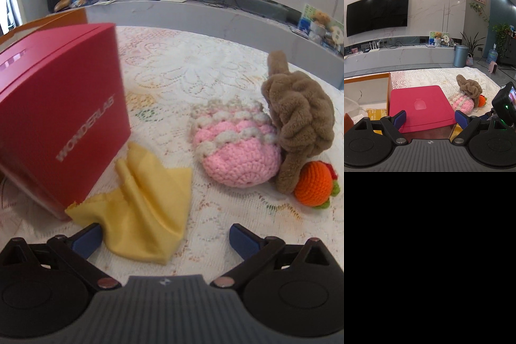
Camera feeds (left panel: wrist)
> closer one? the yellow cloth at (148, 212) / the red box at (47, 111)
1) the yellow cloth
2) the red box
2
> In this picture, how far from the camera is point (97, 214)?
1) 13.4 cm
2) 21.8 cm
1
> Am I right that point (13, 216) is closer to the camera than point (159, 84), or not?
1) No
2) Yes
2
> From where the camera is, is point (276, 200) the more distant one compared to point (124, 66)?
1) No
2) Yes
1
